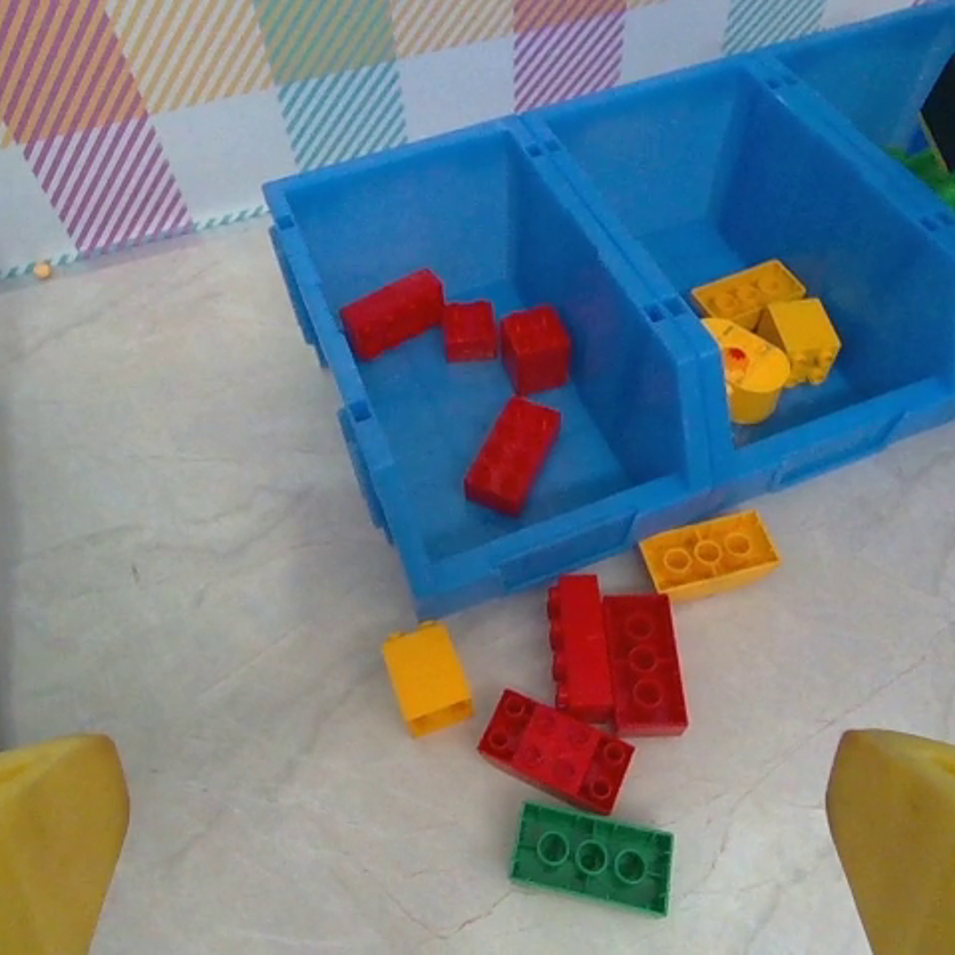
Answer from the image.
Answer with one object name: which is farther from the gripper's fingertips, the flat green brick at (591, 858) or the orange plate at (711, 554)?
the orange plate

Toward which side of the frame must the orange plate at (711, 554) be moved to get to the yellow block at (428, 675)? Say left or right.
left

Looking from the yellow block at (428, 675) in the image, is the flat green brick at (591, 858) up or down?
down

